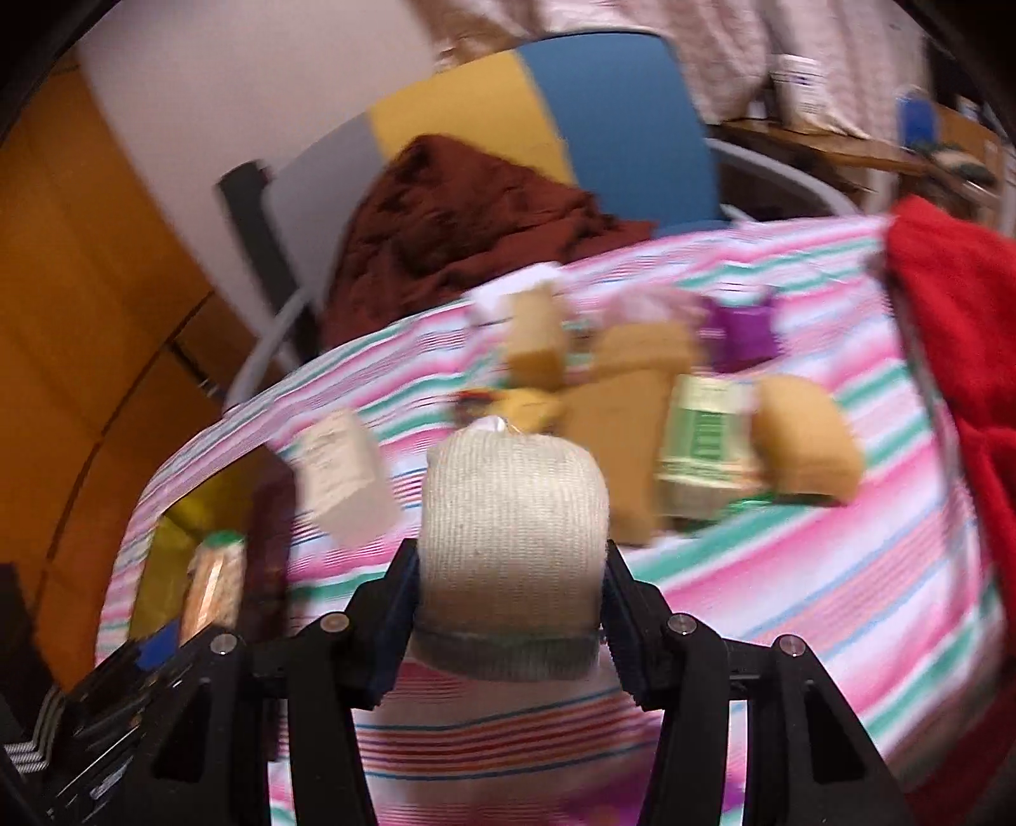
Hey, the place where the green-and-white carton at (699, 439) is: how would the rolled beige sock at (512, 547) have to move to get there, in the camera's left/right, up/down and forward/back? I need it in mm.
92mm right, 29mm up, 75mm forward
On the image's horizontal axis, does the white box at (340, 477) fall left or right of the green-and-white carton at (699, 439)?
left
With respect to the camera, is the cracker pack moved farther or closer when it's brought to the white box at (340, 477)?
farther
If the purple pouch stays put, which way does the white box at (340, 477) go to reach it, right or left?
right
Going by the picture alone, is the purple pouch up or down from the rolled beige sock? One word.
up
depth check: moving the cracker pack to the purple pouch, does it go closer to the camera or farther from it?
farther
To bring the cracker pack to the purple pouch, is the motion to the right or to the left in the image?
right
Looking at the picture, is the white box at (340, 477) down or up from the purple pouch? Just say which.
down
